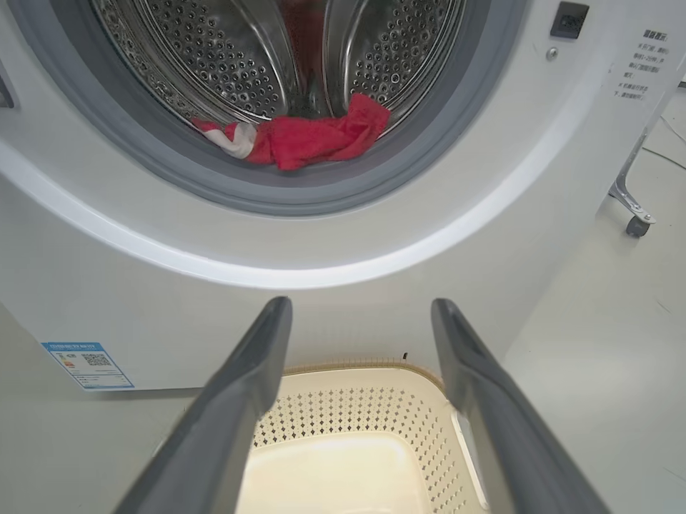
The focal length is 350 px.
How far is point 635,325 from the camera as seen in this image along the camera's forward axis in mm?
605

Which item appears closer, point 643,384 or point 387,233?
point 387,233

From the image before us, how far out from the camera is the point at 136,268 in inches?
12.68

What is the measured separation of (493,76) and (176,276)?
1.017 feet

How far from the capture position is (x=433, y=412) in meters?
0.363

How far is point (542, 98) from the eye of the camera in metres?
0.244

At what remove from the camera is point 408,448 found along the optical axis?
16.36 inches

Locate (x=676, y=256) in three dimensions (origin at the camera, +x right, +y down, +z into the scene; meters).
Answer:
(0.805, 0.000, 0.767)

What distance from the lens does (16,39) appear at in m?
0.215

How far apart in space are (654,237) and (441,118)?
0.919m

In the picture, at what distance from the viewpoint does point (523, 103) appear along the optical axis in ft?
0.814

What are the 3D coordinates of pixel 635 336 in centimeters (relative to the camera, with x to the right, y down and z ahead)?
(53.0, 14.6, 58.7)

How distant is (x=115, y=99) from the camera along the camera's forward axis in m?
0.248

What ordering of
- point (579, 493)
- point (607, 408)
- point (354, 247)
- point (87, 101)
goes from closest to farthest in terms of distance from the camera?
point (579, 493)
point (87, 101)
point (354, 247)
point (607, 408)

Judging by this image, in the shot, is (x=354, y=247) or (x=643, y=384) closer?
(x=354, y=247)

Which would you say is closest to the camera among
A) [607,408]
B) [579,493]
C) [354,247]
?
[579,493]

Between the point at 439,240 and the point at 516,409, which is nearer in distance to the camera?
the point at 516,409

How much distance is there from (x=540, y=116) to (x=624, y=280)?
653mm

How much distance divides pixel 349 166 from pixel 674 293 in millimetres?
804

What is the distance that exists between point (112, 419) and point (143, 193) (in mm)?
325

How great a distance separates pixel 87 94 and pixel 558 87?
33.0 centimetres

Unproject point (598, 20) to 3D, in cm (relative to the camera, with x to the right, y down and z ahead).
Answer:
(16.8, -15.7, 20.9)

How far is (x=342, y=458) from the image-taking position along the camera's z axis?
1.373 ft
